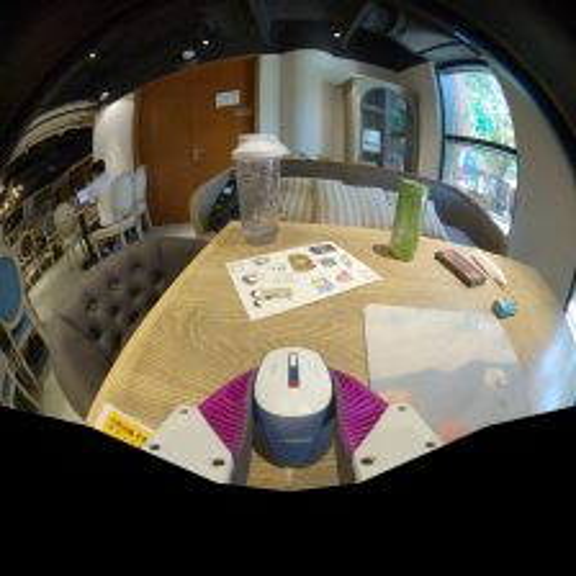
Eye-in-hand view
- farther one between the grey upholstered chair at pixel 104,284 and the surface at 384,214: the surface at 384,214
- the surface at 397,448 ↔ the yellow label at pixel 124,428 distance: 23.1 centimetres
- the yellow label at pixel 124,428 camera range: 13.9 centimetres
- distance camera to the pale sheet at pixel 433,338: 23.9 centimetres
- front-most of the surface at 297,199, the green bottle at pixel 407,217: the green bottle at pixel 407,217
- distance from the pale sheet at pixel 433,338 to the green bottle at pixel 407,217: 23.3 centimetres
